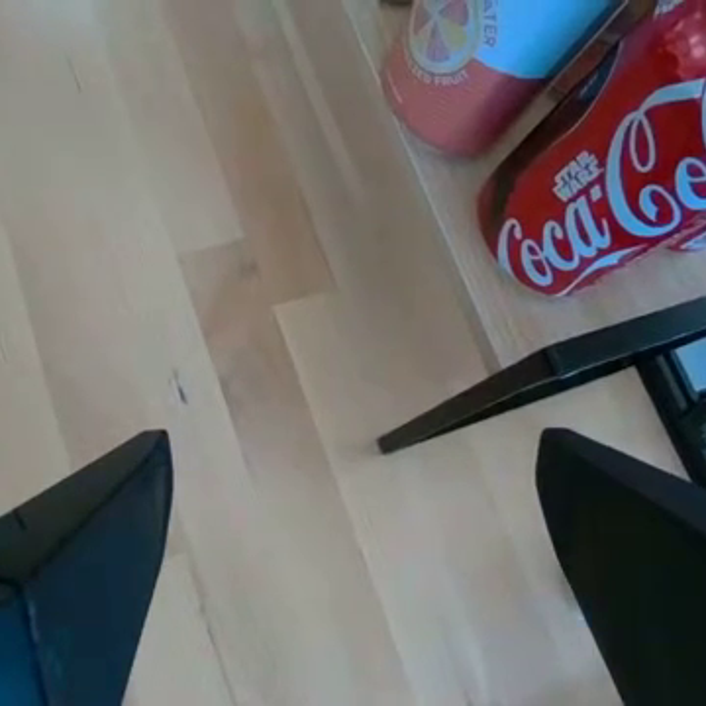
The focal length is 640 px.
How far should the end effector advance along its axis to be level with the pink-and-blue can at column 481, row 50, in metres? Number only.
0.153
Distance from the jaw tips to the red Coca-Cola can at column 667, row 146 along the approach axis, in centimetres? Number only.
9.7
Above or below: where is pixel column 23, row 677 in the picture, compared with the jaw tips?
Below.
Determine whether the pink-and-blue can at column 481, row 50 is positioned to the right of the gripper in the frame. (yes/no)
Yes.
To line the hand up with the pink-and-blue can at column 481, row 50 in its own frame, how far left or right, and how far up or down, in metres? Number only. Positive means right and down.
(+0.056, -0.076)
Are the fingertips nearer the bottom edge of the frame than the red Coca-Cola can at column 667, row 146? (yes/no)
Yes.
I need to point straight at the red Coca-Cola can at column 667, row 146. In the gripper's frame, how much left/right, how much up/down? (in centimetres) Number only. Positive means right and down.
(+9.8, -4.7)
